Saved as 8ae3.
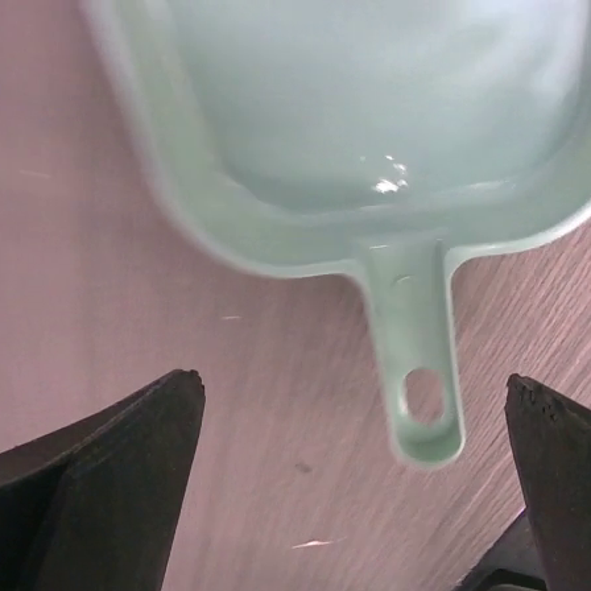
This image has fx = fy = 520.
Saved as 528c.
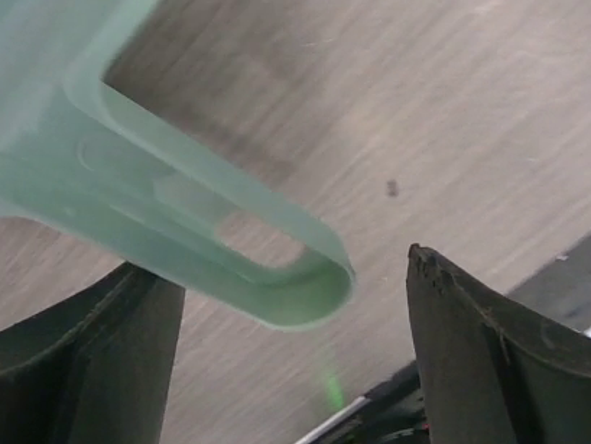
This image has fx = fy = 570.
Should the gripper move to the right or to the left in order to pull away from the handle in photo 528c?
right
